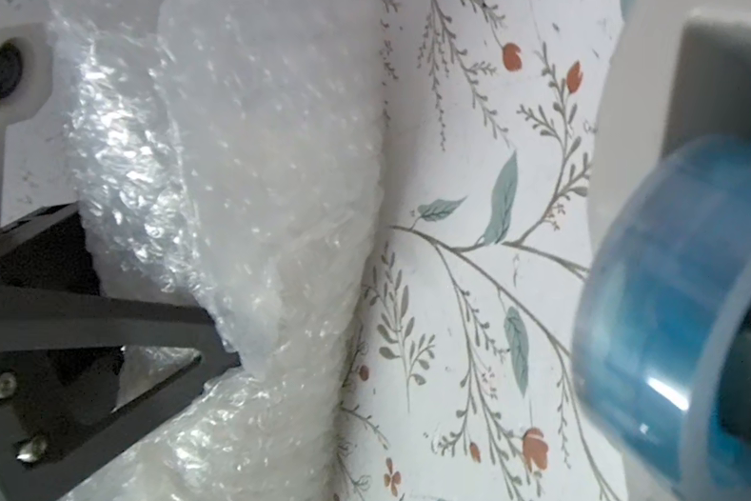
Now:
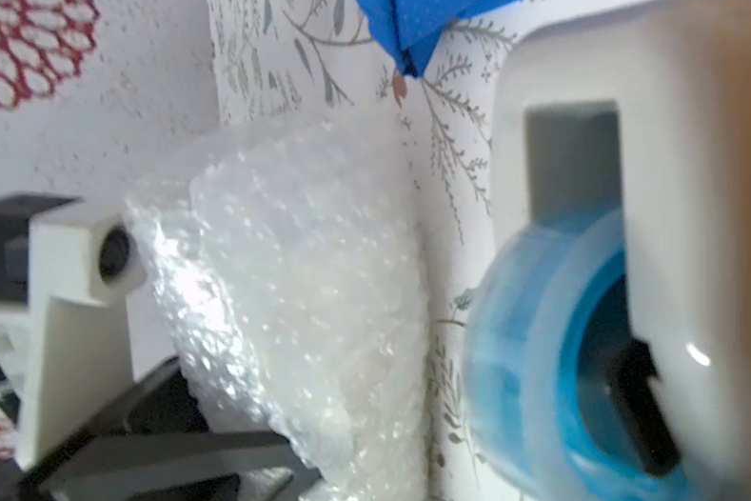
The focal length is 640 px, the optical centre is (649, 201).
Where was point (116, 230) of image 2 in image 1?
[12, 45]
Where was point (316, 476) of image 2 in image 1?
[232, 363]
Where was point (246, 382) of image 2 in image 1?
[162, 246]
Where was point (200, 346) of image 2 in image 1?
[114, 195]
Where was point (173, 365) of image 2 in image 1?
[61, 214]
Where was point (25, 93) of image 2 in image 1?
out of view
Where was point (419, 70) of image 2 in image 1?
out of view
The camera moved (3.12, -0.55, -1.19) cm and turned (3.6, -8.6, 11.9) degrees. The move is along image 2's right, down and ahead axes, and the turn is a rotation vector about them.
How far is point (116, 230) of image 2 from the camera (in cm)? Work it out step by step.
In image 1: (12, 45)
Lens distortion: small, but non-square pixels can throw off triangulation
Estimated depth: about 23.7 cm
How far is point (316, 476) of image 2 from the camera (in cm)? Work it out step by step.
In image 1: (232, 363)
Lens distortion: small, but non-square pixels can throw off triangulation
Estimated depth: about 22.7 cm
